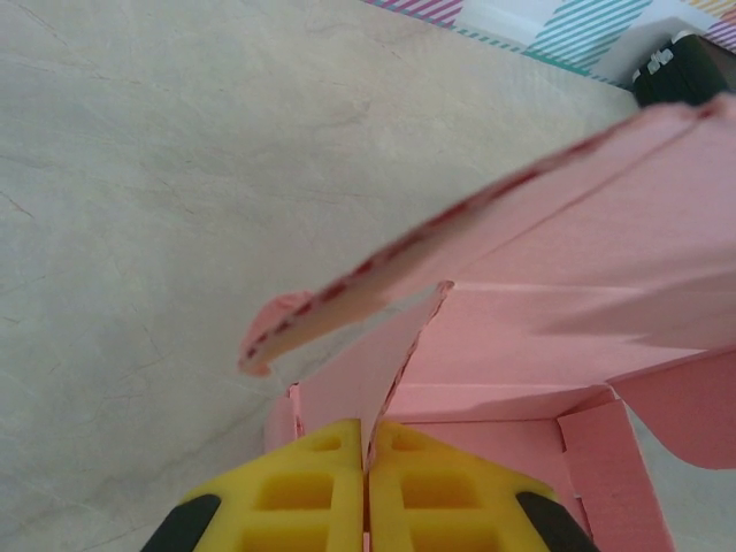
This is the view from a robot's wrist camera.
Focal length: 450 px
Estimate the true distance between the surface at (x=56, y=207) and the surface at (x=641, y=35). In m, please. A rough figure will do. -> Roughly 0.53 m.
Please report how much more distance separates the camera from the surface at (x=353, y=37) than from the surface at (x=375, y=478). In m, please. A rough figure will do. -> Roughly 0.26 m.
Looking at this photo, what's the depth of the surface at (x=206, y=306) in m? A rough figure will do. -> Roughly 0.19 m.
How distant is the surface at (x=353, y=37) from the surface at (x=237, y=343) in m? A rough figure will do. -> Roughly 0.25 m.
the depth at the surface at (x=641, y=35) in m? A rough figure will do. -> Roughly 0.45 m.
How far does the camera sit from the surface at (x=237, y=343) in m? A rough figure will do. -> Roughly 0.19 m.
